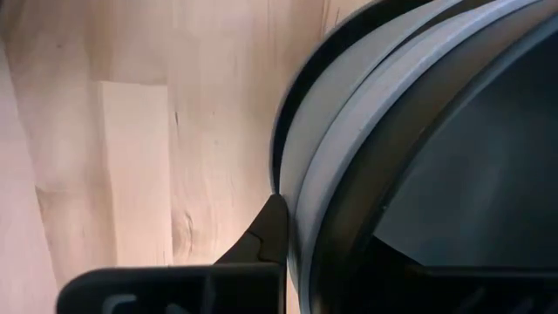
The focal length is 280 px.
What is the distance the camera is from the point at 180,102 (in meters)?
0.186

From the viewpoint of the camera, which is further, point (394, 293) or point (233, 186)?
point (233, 186)

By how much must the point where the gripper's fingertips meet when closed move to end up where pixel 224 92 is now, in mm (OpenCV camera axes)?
(-45, -62, 77)

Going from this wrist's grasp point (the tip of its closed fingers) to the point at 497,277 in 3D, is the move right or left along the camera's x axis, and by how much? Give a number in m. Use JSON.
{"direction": "right", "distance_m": 0.018}

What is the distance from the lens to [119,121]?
0.614ft

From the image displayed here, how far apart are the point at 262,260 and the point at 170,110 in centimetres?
15.4

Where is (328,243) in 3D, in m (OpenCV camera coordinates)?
(0.013, 0.021, 0.071)

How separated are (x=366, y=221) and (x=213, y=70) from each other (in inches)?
5.93

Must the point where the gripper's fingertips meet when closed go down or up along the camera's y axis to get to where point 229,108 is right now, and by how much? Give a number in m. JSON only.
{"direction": "up", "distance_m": 0.052}

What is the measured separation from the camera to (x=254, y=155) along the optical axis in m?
0.202

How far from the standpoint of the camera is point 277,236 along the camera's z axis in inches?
2.84

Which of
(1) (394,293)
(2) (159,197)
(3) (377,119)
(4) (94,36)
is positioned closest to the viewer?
(1) (394,293)

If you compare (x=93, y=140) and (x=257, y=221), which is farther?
(x=93, y=140)

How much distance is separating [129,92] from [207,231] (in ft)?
0.378

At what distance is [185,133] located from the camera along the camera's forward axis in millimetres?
194

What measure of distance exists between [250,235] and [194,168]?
0.141 metres

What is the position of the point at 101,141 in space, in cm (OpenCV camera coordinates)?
(-11.9, -1.2, 19.1)

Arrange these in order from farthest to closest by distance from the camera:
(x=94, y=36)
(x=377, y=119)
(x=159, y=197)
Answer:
1. (x=159, y=197)
2. (x=94, y=36)
3. (x=377, y=119)

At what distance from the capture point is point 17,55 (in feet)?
0.554

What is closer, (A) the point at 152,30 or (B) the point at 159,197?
(A) the point at 152,30

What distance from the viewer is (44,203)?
204 mm

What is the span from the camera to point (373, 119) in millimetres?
70

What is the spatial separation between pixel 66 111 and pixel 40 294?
164mm

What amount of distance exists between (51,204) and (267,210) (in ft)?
0.650

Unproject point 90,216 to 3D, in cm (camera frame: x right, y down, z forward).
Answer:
(-14.0, 4.3, 21.0)

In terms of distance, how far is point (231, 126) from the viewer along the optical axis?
7.63 inches

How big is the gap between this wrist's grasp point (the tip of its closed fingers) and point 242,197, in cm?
11.1
